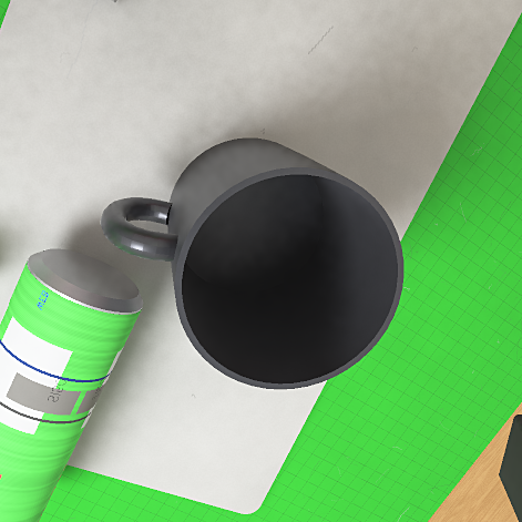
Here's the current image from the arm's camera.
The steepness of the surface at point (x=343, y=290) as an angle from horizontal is 89 degrees.
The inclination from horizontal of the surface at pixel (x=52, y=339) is 10 degrees.
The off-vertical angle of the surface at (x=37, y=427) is 80 degrees.
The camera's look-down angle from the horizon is 70 degrees.
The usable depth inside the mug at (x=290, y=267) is 9 centimeters.
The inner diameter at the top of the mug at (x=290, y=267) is 8 centimeters.
